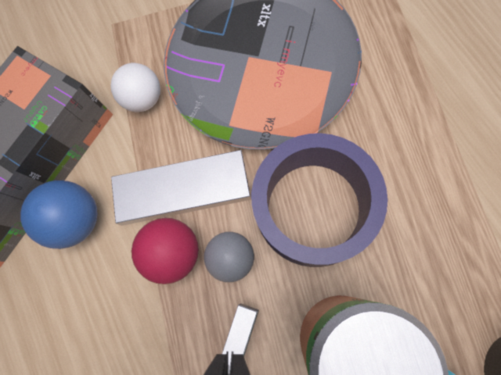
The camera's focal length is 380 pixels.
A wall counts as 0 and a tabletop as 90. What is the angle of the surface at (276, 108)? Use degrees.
90°
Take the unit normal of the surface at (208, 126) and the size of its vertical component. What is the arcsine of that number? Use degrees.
66°
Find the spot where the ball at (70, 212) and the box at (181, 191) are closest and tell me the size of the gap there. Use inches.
0.5 inches
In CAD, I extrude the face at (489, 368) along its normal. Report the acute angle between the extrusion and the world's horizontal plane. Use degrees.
1°
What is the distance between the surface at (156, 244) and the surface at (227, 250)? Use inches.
2.0 inches
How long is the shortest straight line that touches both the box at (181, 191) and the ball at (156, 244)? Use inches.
0.3 inches
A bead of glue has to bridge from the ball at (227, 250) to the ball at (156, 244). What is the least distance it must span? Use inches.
0.2 inches
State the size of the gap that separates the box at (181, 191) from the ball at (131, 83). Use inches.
2.1 inches
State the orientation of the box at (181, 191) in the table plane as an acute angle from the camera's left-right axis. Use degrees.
11°
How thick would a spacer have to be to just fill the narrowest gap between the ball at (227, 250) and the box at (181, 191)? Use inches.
1.1 inches
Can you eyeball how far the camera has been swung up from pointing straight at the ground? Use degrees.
15°
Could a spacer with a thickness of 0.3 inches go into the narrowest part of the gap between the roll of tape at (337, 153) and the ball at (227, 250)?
yes
